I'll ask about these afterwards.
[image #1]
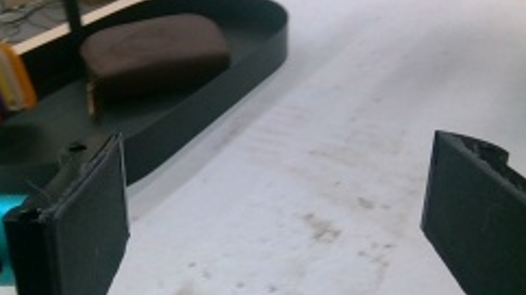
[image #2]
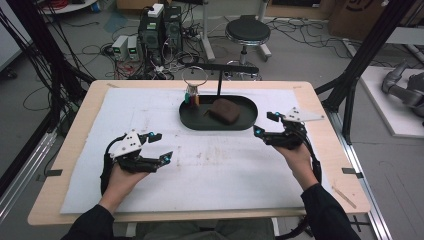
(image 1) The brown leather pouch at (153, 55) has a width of 107 millimetres.
